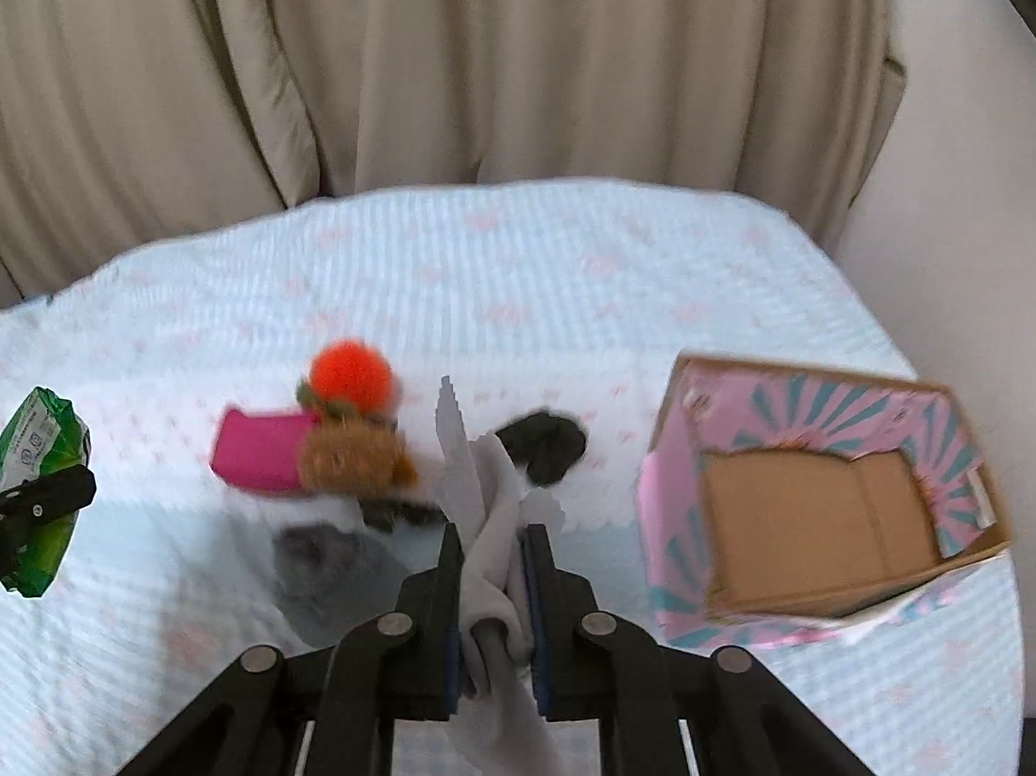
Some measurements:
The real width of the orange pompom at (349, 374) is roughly 7.3 cm.
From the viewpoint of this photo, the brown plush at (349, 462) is 24.9 cm away.
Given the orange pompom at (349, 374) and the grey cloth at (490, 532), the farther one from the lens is the orange pompom.
